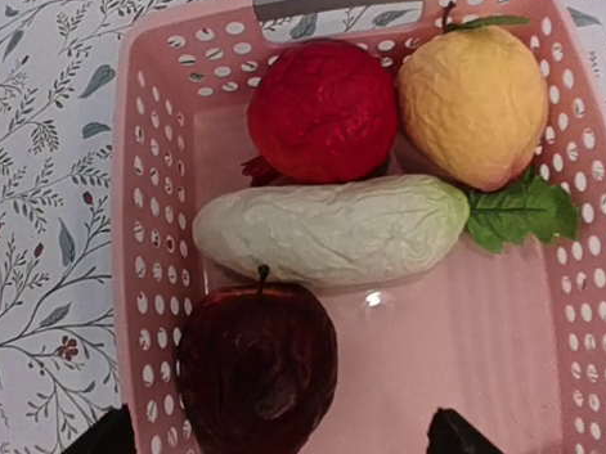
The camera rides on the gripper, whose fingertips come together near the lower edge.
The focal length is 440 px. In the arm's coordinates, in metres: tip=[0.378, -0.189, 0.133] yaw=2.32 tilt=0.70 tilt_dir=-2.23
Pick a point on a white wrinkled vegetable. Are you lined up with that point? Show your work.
White wrinkled vegetable: at (384, 229)
Spot straight below the gripper: (306, 388)
Error right in the picture ≈ 0.034 m
Error up in the picture ≈ 0.064 m
Picture right, in the arm's axes = (cos(yaw), sin(yaw)) = (cos(2.32), sin(2.32)) = (-0.681, 0.732)
Picture up, in the arm's axes = (-sin(yaw), cos(yaw)) = (-0.732, -0.681)
Move = error right · picture right + error up · picture up = 0.034 · (-0.681, 0.732) + 0.064 · (-0.732, -0.681) = (-0.070, -0.019) m
Goal = tip + move = (0.378, -0.189) + (-0.070, -0.019) = (0.308, -0.208) m
Length of the move = √((-0.070)² + (-0.019)²) = 0.073 m
Lined up (within 0.02 m)? 0.073 ≥ 0.02, so no
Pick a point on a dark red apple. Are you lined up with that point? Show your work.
Dark red apple: at (259, 345)
Spot straight below the gripper: (306, 388)
Error right in the picture ≈ -0.018 m
Error up in the picture ≈ 0.018 m
Picture right, in the arm's axes = (cos(yaw), sin(yaw)) = (cos(2.32), sin(2.32)) = (-0.681, 0.732)
Picture up, in the arm's axes = (-sin(yaw), cos(yaw)) = (-0.732, -0.681)
Move = error right · picture right + error up · picture up = -0.018 · (-0.681, 0.732) + 0.018 · (-0.732, -0.681) = (-0.001, -0.025) m
Goal = tip + move = (0.378, -0.189) + (-0.001, -0.025) = (0.377, -0.214) m
Length of the move = √((-0.001)² + (-0.025)²) = 0.025 m
Lined up (within 0.02 m)? 0.025 ≥ 0.02, so no
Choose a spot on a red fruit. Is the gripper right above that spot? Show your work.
Red fruit: at (322, 108)
Spot straight below the gripper: (306, 388)
Error right in the picture ≈ 0.009 m
Error up in the picture ≈ 0.116 m
Picture right, in the arm's axes = (cos(yaw), sin(yaw)) = (cos(2.32), sin(2.32)) = (-0.681, 0.732)
Picture up, in the arm's axes = (-sin(yaw), cos(yaw)) = (-0.732, -0.681)
Move = error right · picture right + error up · picture up = 0.009 · (-0.681, 0.732) + 0.116 · (-0.732, -0.681) = (-0.091, -0.072) m
Goal = tip + move = (0.378, -0.189) + (-0.091, -0.072) = (0.287, -0.261) m
Length of the move = √((-0.091)² + (-0.072)²) = 0.116 m
Lined up (within 0.02 m)? 0.116 ≥ 0.02, so no
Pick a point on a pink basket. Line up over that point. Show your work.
Pink basket: at (530, 338)
Spot straight below the gripper: (306, 388)
Error right in the picture ≈ 0.117 m
Error up in the picture ≈ 0.010 m
Picture right, in the arm's axes = (cos(yaw), sin(yaw)) = (cos(2.32), sin(2.32)) = (-0.681, 0.732)
Picture up, in the arm's axes = (-sin(yaw), cos(yaw)) = (-0.732, -0.681)
Move = error right · picture right + error up · picture up = 0.117 · (-0.681, 0.732) + 0.010 · (-0.732, -0.681) = (-0.087, 0.079) m
Goal = tip + move = (0.378, -0.189) + (-0.087, 0.079) = (0.291, -0.110) m
Length of the move = √((-0.087)² + 0.079²) = 0.118 m
Lined up before moving (within 0.02 m)? 0.118 ≥ 0.02, so no
